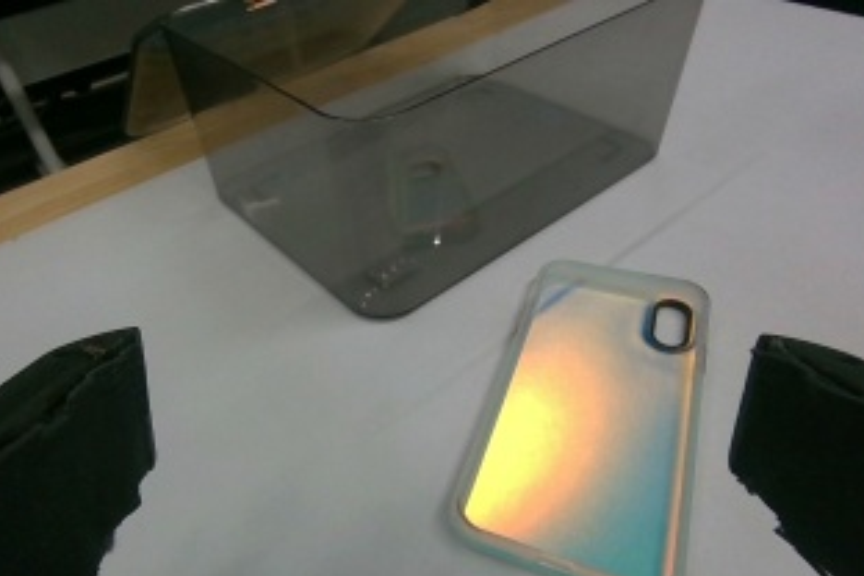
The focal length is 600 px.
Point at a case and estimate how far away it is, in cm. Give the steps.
Pixel: (574, 480)
Edges: (482, 412), (692, 449)
Size in the image = √((692 - 482)² + (449 - 412)²) = 213 px
Real size ≈ 7.8 cm
Depth = focal length × real size / size in the image = 600 × 7.8 / 213 = 22.0 cm
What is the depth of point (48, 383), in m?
0.070
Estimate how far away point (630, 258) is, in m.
0.296
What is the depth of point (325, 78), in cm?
40.5
